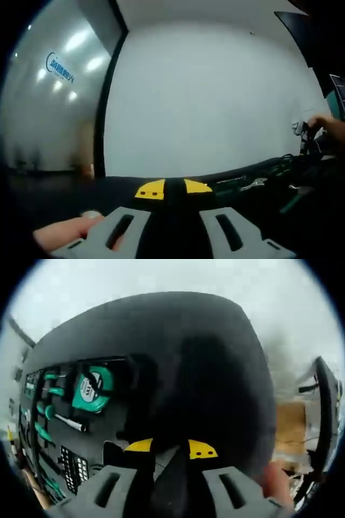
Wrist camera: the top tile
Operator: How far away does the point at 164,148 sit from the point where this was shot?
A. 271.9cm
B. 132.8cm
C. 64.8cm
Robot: C
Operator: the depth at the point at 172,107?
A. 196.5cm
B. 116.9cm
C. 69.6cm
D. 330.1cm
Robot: C
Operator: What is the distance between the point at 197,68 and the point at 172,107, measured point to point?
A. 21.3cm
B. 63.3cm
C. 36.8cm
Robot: C
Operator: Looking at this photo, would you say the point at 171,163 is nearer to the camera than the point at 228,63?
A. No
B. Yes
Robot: B
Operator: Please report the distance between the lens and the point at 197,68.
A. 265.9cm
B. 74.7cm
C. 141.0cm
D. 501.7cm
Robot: B
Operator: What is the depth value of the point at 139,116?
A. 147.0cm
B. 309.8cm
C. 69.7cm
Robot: C
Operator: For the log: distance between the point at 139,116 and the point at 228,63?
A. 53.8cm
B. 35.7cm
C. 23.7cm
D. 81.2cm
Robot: D
